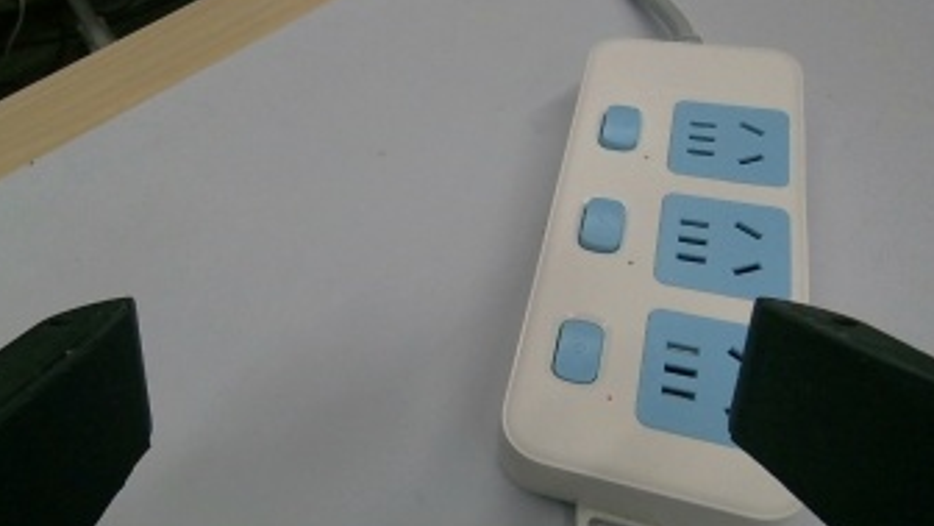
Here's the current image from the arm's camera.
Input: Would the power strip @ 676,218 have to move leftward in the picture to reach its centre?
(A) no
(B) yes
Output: (B)
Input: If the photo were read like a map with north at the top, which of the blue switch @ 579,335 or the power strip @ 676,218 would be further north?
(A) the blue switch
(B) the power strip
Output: (B)
